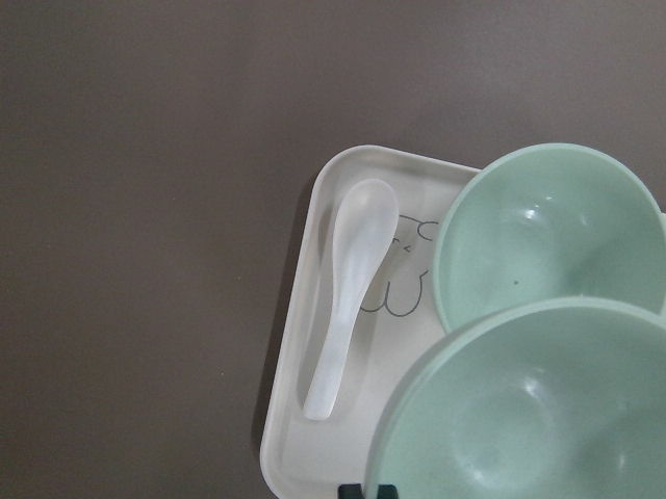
[INFO] the point at (357,341) camera distance: 30 centimetres
[INFO] spatial distance the point at (357,341) to the point at (59,479): 19 centimetres
[INFO] the point at (18,429) depth: 28 centimetres
[INFO] the point at (59,479) depth: 28 centimetres
[INFO] the point at (427,344) observed depth: 31 centimetres
[INFO] sensor-to-point at (154,163) distance: 28 centimetres
[INFO] the point at (19,286) z-depth: 27 centimetres
[INFO] range to the point at (136,72): 28 centimetres
